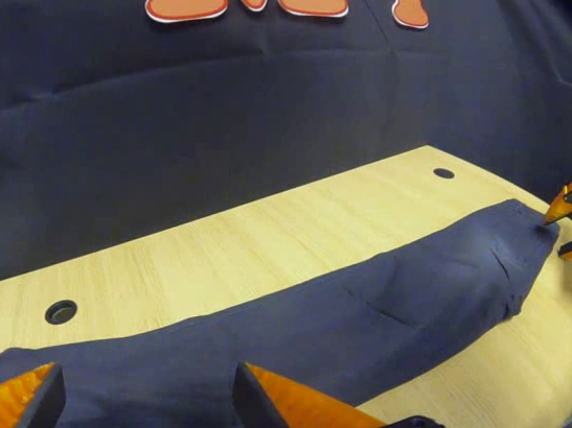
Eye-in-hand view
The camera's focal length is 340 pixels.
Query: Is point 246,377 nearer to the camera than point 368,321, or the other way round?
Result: point 246,377
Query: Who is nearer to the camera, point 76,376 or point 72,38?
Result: point 76,376
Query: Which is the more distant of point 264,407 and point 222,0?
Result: point 222,0
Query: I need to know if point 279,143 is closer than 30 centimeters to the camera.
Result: no
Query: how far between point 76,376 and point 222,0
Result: 57.4 centimeters
